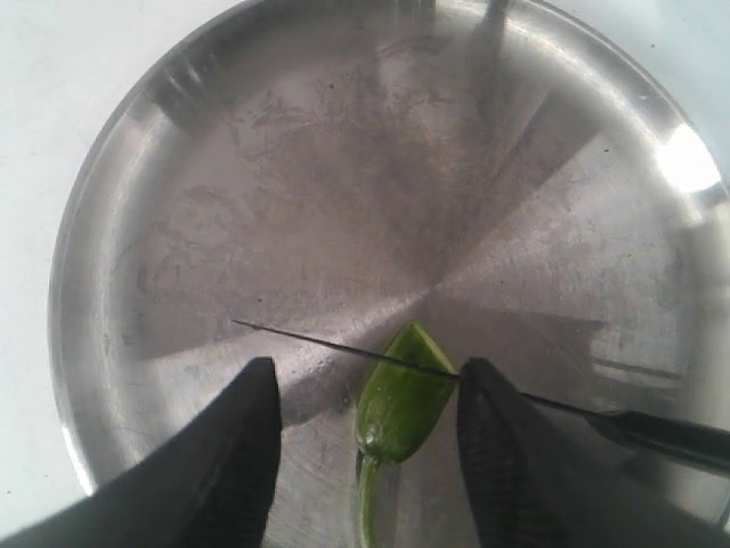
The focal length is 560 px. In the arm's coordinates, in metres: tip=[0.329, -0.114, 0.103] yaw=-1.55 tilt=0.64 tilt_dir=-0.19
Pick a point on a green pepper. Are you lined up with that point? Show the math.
Green pepper: pixel (402, 404)
Where the gripper would land, going straight down: (330, 400)
Offset right in the image: about 0.017 m
Offset up in the image: about -0.001 m
Image right, in the arm's axes = (cos(yaw), sin(yaw)) = (cos(-1.55), sin(-1.55)) = (0.021, -1.000)
Image up, in the arm's axes = (-sin(yaw), cos(yaw)) = (1.000, 0.021)
Move = offset right * image right + offset up * image up = 0.017 * (0.021, -1.000) + (-0.001) * (1.000, 0.021) = (-0.001, -0.017) m
Goal = tip + move = (0.329, -0.114) + (-0.001, -0.017) = (0.328, -0.131) m
Distance to move = sqrt((-0.001)^2 + (-0.017)^2) = 0.017 m
Lined up (within 0.02 m)? 0.017 < 0.02, so yes
